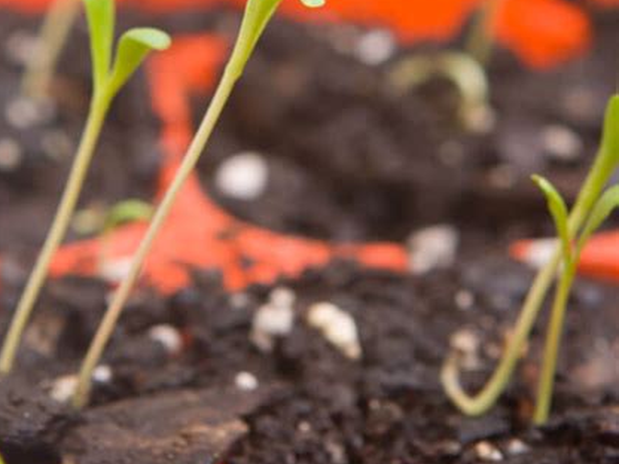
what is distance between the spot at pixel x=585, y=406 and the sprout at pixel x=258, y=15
My estimate is 4.9 centimeters.
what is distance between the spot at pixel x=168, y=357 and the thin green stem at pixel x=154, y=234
My estimate is 2.5 centimeters.
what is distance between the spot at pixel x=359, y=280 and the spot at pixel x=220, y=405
My estimate is 2.6 centimeters.
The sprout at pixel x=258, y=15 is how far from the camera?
Somewhere near 14.9 centimeters.
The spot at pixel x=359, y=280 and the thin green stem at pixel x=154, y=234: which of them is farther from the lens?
The spot at pixel x=359, y=280 is further.
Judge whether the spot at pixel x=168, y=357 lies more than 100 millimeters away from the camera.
Yes.
